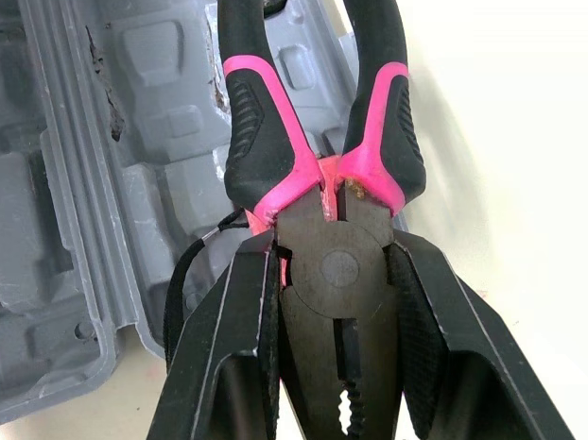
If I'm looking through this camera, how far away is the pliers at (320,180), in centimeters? Its depth is about 8.3 cm.
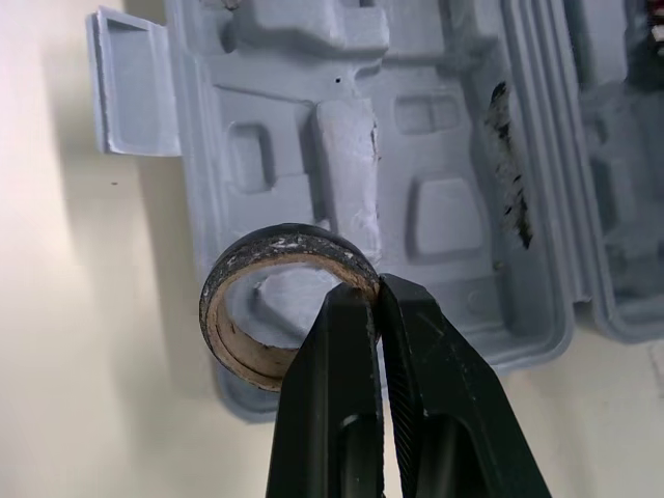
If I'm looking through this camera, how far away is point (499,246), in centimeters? Its depth is about 14.9 cm.
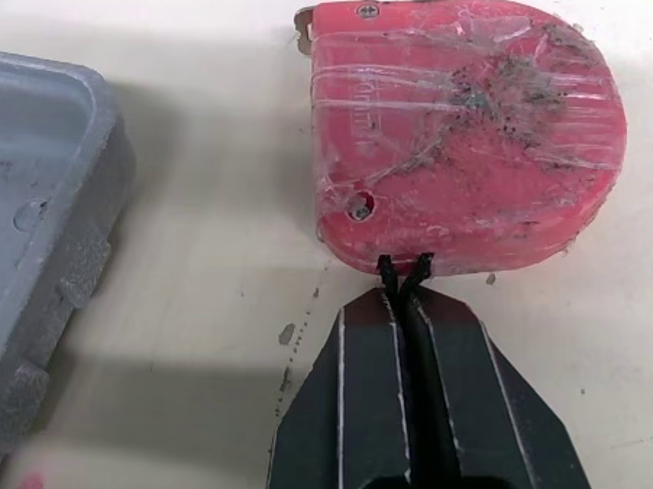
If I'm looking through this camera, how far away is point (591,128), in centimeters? Its depth is about 9.9 cm.
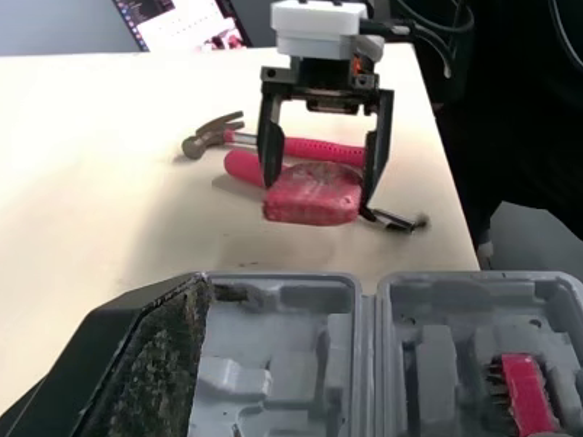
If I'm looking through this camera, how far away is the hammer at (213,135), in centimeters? Its depth is about 51.3 cm.
